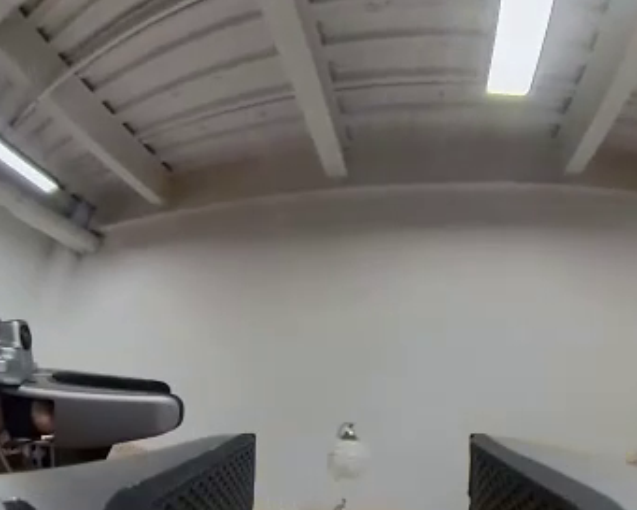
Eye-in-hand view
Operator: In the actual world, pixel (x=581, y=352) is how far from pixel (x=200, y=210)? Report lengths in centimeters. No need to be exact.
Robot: Approx. 302 cm
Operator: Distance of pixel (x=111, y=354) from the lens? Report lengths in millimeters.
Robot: Approx. 2228 mm
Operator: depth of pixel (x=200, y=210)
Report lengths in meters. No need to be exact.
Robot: Approx. 2.44 m
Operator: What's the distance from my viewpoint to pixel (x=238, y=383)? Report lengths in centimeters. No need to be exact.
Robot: Approx. 177 cm
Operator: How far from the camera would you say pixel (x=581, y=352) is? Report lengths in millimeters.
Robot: Approx. 1198 mm
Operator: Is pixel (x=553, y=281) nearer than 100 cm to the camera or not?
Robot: No
